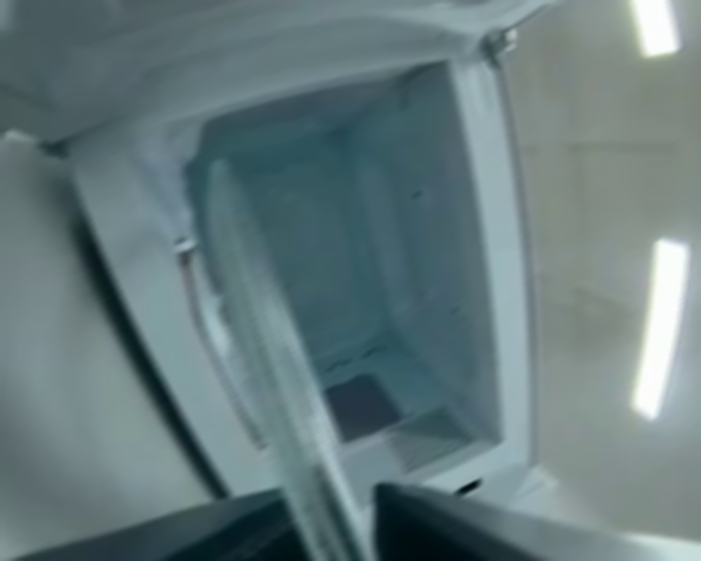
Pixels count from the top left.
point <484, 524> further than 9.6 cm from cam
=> Nope.
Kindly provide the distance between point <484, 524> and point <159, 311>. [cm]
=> 16.1
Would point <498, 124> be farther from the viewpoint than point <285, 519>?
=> Yep.
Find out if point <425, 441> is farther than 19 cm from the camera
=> Yep.
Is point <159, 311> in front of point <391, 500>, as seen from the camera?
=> Nope.
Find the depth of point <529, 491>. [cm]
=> 24.4
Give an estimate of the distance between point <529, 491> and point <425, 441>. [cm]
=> 9.6
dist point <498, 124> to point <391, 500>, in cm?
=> 19.8
